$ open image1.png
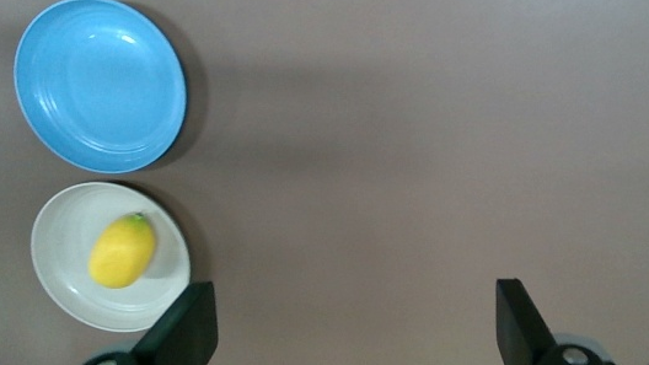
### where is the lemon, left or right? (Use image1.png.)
left

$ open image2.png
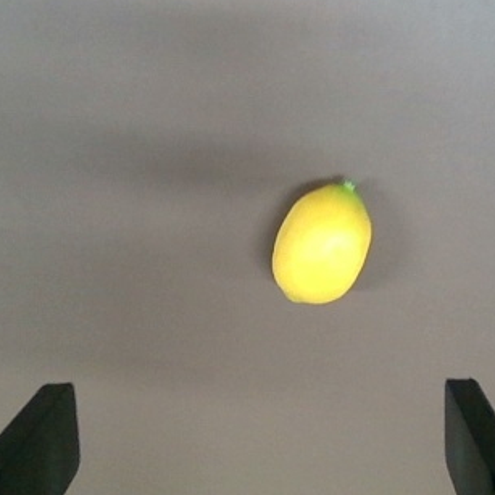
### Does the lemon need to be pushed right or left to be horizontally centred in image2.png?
left

